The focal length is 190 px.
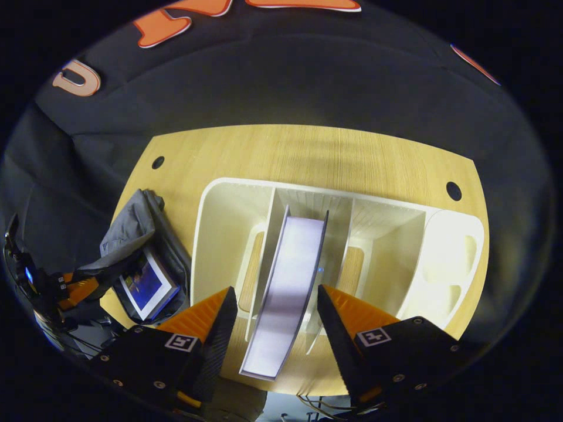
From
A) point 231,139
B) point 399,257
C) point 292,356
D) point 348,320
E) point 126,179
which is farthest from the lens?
point 126,179

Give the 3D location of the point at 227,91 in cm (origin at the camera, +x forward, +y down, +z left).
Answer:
(32.6, -30.3, 11.5)

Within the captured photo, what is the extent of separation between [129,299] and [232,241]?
34.7cm

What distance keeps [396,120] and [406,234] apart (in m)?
0.313

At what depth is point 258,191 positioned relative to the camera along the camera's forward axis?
20.6cm

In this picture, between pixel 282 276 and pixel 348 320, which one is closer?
pixel 348 320

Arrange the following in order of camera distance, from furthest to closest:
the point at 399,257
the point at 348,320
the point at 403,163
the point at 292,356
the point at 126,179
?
the point at 126,179 → the point at 403,163 → the point at 292,356 → the point at 399,257 → the point at 348,320

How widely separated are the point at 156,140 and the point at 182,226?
1.508 feet

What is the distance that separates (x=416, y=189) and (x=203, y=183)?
1.645 ft

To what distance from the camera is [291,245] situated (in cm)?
12.3

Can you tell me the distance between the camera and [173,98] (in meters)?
0.336

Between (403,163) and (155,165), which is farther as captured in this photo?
(155,165)

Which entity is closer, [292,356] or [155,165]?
[292,356]

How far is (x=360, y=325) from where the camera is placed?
0.080 meters

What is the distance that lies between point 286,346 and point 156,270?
341 millimetres

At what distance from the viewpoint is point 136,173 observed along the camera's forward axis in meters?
0.522

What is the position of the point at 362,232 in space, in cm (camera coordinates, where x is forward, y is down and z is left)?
(27.1, 3.8, -12.5)

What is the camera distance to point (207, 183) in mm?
431

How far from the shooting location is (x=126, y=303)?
294 millimetres

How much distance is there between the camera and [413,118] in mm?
284

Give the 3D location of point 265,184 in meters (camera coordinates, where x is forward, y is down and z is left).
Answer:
(0.189, -0.030, 0.016)

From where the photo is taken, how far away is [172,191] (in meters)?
0.448

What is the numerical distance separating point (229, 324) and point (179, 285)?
0.941 feet
